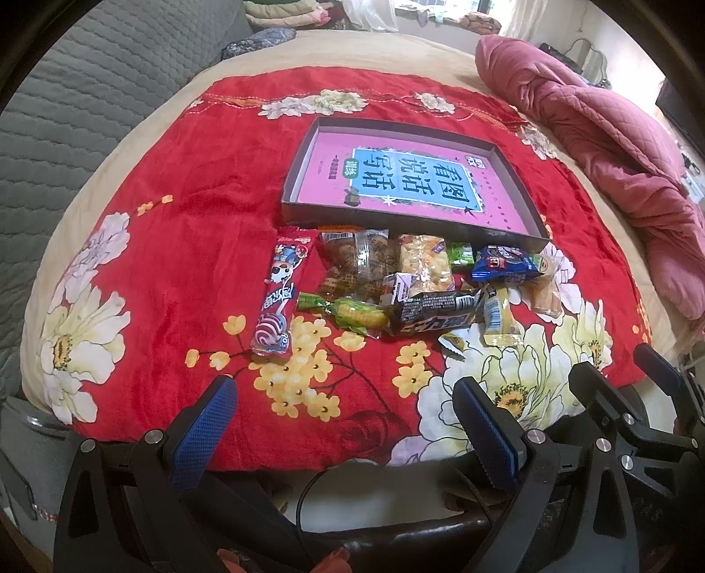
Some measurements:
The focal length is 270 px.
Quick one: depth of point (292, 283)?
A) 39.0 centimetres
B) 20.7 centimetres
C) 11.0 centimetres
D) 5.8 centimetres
B
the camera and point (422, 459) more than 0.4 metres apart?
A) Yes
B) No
B
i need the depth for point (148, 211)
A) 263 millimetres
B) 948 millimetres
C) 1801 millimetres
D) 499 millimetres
A
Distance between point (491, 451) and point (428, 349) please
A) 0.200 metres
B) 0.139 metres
B
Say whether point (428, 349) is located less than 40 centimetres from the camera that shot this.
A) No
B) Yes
B
